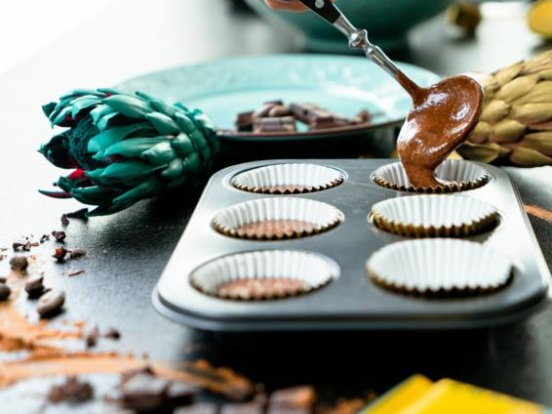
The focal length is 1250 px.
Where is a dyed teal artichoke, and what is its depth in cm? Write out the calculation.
Position in the image: (125, 147)
Edge pixels: (41, 147), (216, 147)
Apparent span = 216 - 41 = 175 px
Actual span: about 10.1 cm
Distance = focal length * actual span / apparent span = 1250 * 10.1 / 175 = 72.1 cm
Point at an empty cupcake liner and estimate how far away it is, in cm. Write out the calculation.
Position in the image: (264, 275)
Edge pixels: (190, 279), (338, 269)
Apparent span = sqrt((338 - 190)^2 + (279 - 269)^2) = 148 px
Actual span: about 7.3 cm
Distance = focal length * actual span / apparent span = 1250 * 7.3 / 148 = 61.7 cm
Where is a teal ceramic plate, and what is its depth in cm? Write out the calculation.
Position in the image: (291, 87)
Edge pixels: (118, 87), (408, 107)
Apparent span = sqrt((408 - 118)^2 + (107 - 87)^2) = 291 px
Actual span: about 22.3 cm
Distance = focal length * actual span / apparent span = 1250 * 22.3 / 291 = 95.8 cm
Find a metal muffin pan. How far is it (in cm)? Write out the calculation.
Position in the image: (351, 262)
Edge pixels: (167, 265), (544, 262)
Apparent span = sqrt((544 - 167)^2 + (265 - 262)^2) = 377 px
Actual span: about 17.4 cm
Distance = focal length * actual span / apparent span = 1250 * 17.4 / 377 = 57.7 cm
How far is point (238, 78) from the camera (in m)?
0.991
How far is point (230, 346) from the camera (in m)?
0.579
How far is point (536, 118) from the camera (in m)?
0.757
